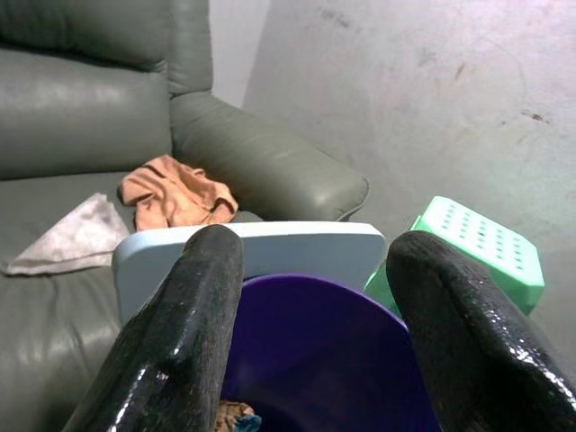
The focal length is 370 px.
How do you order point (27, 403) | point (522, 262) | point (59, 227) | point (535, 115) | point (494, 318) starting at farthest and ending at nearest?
1. point (535, 115)
2. point (522, 262)
3. point (59, 227)
4. point (27, 403)
5. point (494, 318)

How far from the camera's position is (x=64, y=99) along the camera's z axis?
2.572 feet

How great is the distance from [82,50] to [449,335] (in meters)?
0.99

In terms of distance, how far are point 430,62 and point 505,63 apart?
0.19 m

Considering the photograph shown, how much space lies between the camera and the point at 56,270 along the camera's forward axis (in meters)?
0.55

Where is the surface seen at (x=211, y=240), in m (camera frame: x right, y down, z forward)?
(-0.019, 0.006, 0.088)

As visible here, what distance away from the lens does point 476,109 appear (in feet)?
3.11

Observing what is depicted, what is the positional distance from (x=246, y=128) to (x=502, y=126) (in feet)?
2.14

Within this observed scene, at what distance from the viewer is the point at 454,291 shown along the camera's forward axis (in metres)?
0.07

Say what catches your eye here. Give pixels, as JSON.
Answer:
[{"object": "bin", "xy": [315, 352]}]

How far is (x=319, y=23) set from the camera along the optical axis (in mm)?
1217

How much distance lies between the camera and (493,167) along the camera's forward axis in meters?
0.94

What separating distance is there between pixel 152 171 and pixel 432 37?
826mm

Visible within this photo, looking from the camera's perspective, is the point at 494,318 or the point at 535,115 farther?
the point at 535,115

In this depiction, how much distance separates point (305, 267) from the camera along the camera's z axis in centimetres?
48.5

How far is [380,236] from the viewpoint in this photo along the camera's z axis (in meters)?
0.53

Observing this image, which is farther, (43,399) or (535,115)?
(535,115)

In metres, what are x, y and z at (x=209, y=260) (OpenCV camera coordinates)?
(-0.017, 0.009, 0.077)
